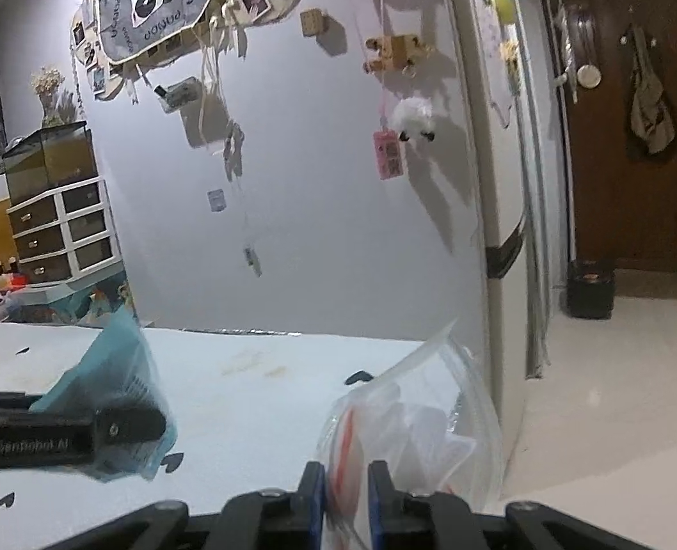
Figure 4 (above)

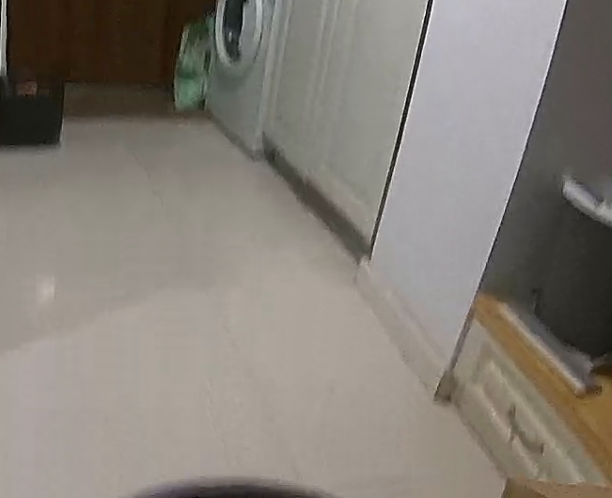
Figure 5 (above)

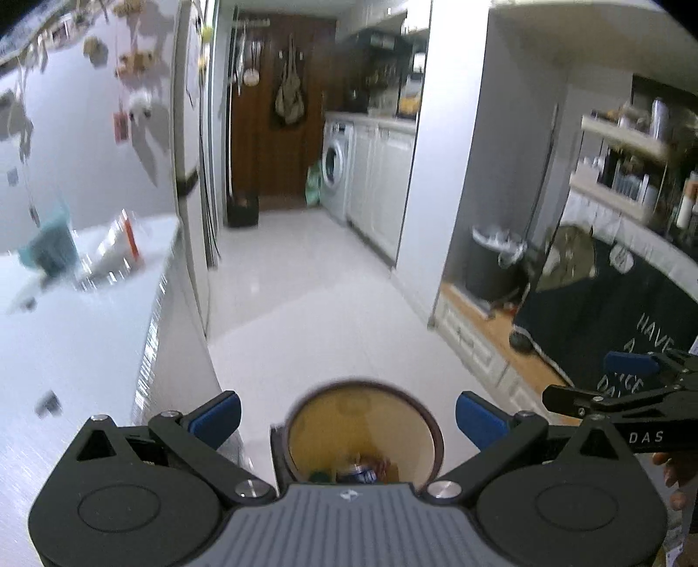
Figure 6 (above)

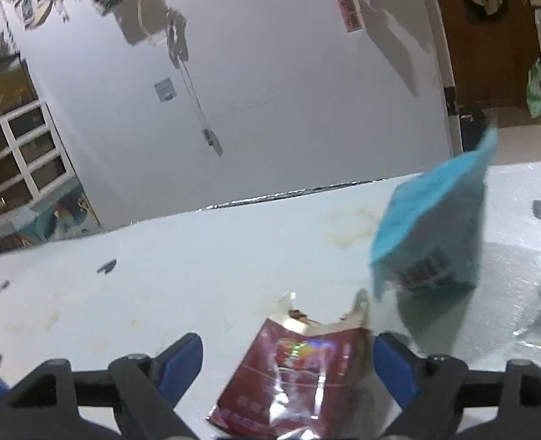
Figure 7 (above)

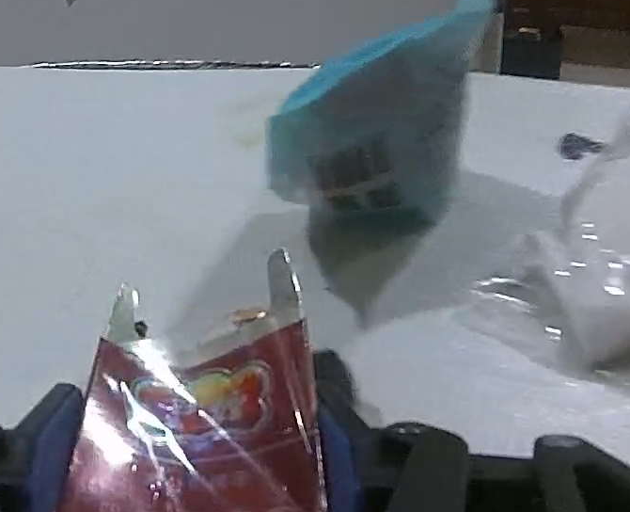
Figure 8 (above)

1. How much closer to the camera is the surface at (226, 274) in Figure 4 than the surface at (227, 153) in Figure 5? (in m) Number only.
1.24
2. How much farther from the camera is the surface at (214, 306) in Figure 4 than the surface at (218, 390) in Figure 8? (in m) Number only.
1.26
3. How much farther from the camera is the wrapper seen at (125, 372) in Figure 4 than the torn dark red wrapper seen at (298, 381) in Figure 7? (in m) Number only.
0.06
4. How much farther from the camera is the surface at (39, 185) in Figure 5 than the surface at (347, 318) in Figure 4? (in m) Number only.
0.85
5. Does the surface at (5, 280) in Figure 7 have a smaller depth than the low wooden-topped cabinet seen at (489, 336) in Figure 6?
yes
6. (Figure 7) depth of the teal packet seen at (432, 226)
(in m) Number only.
0.16
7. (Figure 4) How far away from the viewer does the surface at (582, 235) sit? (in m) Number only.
2.74
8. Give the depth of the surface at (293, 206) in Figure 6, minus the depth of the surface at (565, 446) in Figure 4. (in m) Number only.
1.62
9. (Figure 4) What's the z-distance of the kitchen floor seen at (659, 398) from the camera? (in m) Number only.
1.45
